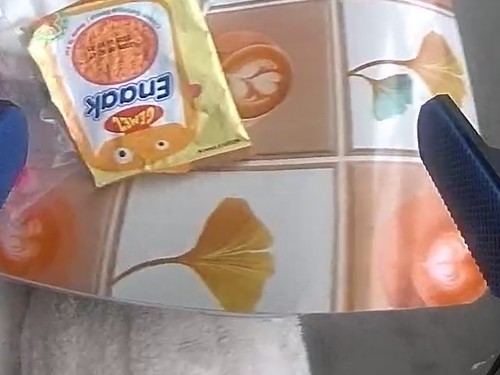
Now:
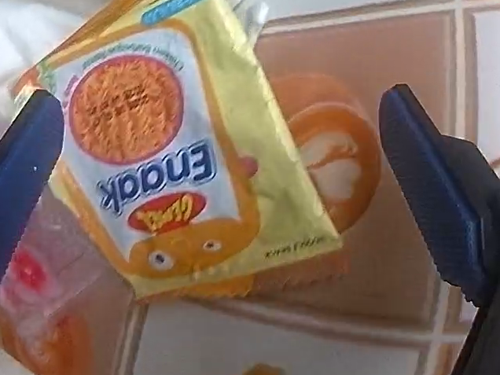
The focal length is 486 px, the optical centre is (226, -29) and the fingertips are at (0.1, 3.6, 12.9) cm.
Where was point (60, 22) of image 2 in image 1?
out of view
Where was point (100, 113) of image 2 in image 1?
[96, 50]
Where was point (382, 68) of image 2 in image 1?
[286, 26]
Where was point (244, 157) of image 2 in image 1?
[193, 84]
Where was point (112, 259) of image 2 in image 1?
[85, 156]
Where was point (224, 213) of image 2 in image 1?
[175, 120]
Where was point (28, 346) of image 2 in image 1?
[5, 247]
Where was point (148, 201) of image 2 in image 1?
[122, 110]
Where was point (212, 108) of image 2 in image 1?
[176, 53]
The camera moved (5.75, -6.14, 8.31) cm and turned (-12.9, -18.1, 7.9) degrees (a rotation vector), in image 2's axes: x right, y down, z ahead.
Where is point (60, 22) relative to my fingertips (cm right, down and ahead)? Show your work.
Match in image 1: out of view, so can't triangulate
Depth ≈ 17.2 cm
Right of the camera ≈ -6.2 cm
Down from the camera ≈ 1.9 cm
Offset = (right, down, depth) − fingertips = (-6.2, 1.9, 17.2) − (0.1, 3.6, 12.9) = (-6.3, -1.7, 4.3) cm
Between the fingers? no
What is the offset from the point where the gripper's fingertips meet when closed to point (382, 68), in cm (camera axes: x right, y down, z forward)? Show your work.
Match in image 1: (286, 26)
Lens distortion: small
With the camera's turn undone = (286, 26) rotated by (12.9, 18.1, -7.9) degrees = (455, -106)
Disparity in y = -106 − 68 = -174 px
Pixels from centre = -106 − (-29) = -77 px
Depth = (focal length × move down − pixels from centre × move ahead) ÷ disparity = (486 × (-6.14) − (-77) × 8.31) ÷ (-174) = (-2984.04 − (-639.87)) ÷ (-174) = -2344.17 ÷ (-174) = 13.5 cm
Right of the camera ≈ 4.5 cm
Down from the camera ≈ 2.8 cm
Offset = (right, down, depth) − fingertips = (4.5, 2.8, 13.5) − (0.1, 3.6, 12.9) = (4.4, -0.8, 0.6) cm
Between the fingers? maybe
